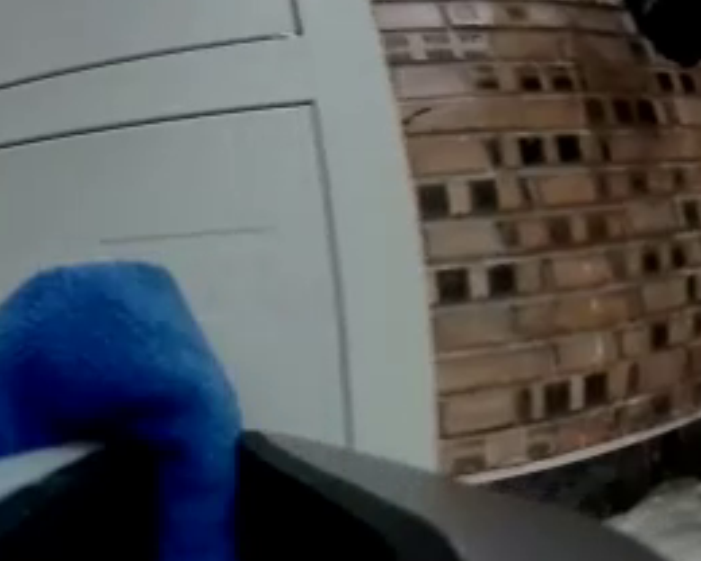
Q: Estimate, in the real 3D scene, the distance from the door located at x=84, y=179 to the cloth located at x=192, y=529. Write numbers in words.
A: five inches
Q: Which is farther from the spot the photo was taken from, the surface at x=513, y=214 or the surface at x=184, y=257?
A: the surface at x=513, y=214
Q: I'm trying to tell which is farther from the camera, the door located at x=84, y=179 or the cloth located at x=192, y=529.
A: the door
